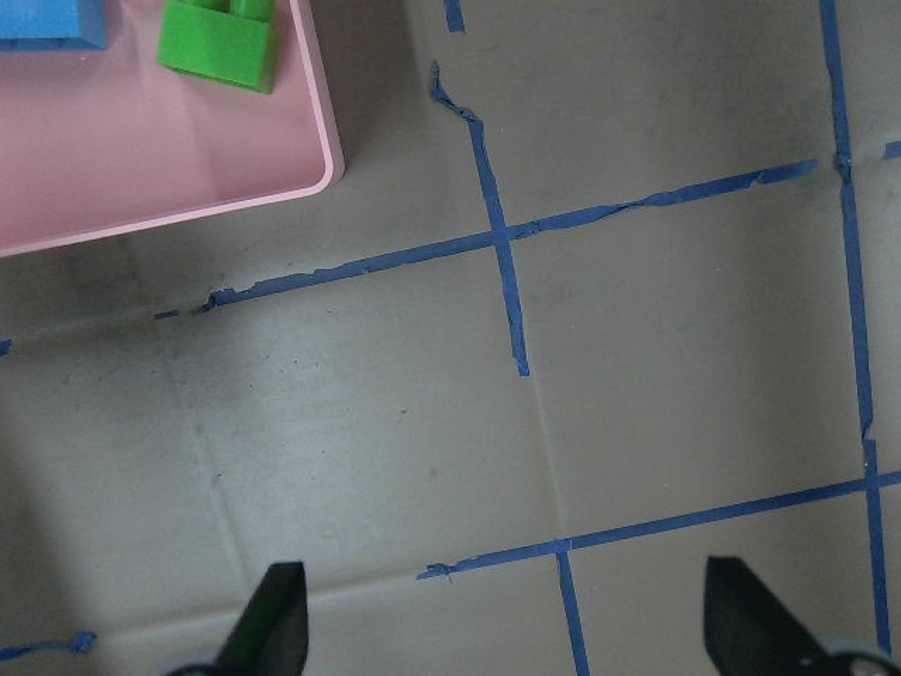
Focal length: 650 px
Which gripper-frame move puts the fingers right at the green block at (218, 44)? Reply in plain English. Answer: Looks like 15.4 cm to the left, 20.9 cm up and 24.9 cm forward.
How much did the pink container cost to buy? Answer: I can't tell what it cost from a photo.
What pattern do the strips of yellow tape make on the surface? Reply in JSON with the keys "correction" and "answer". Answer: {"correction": "The tape is blue, not yellow.", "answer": "The strips form a rough, broken grid of crossing lines."}
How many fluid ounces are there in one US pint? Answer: There are 16 US fluid ounces in one US pint.
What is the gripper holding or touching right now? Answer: The gripper isn't holding or touching any object, as its two dark fingers are apart with nothing between them.
